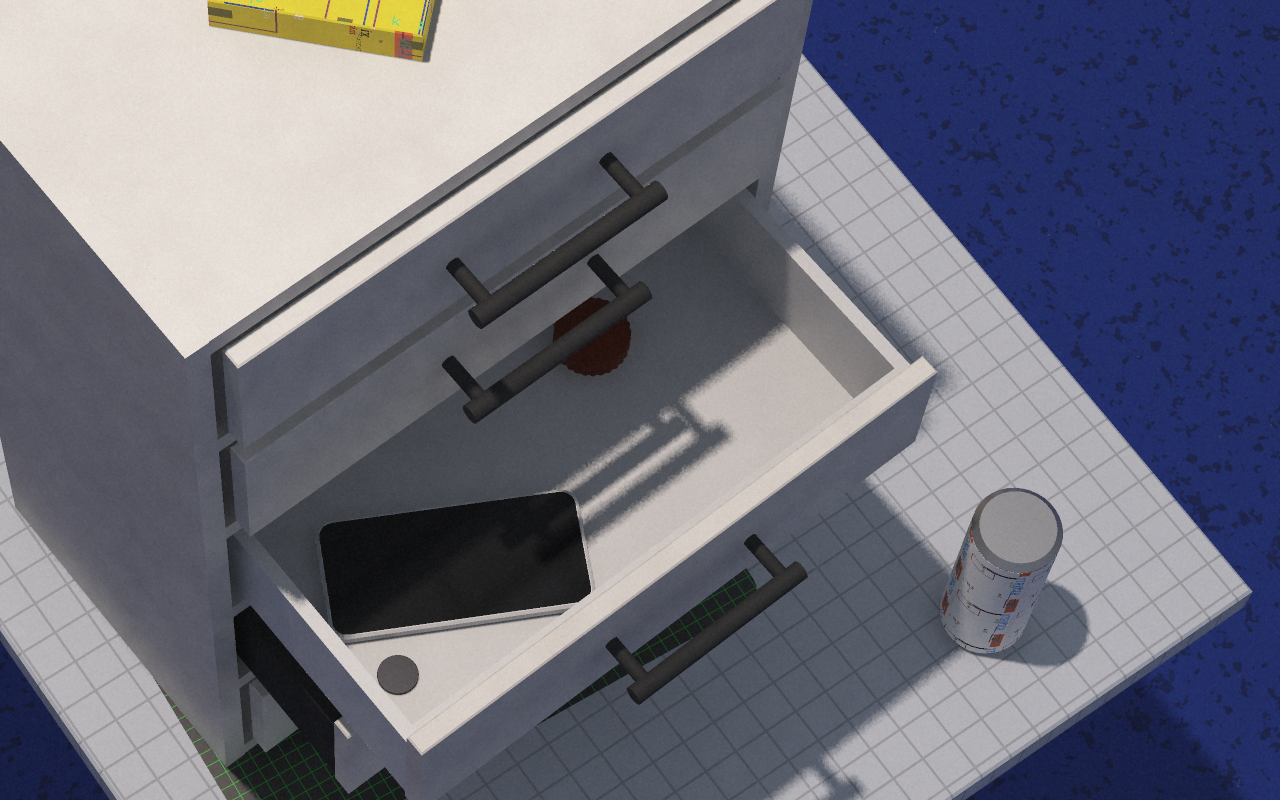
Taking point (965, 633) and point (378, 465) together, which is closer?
point (378, 465)

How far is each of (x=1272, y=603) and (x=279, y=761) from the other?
1055mm

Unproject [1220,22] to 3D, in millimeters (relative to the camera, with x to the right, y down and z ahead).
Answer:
(503, -327, 3102)

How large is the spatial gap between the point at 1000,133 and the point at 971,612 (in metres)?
1.002

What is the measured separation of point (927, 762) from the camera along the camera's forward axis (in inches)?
83.62

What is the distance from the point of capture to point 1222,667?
284.1 cm

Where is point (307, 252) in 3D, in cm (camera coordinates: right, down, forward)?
(-15.2, -6.7, 163.4)

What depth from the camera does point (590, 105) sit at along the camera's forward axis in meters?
1.696

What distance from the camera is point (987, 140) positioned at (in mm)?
3035

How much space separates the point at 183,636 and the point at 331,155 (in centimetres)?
41.2

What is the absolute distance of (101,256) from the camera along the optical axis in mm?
1625

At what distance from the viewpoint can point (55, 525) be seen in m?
2.084

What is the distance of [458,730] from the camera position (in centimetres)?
178.3

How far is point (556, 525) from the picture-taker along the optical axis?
191.6cm

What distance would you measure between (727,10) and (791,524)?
32.3cm

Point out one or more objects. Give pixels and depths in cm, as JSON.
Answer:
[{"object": "can", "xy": [1000, 570], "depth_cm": 204.2}]

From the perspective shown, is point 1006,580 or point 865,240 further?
point 865,240

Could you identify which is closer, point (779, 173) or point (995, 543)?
point (995, 543)
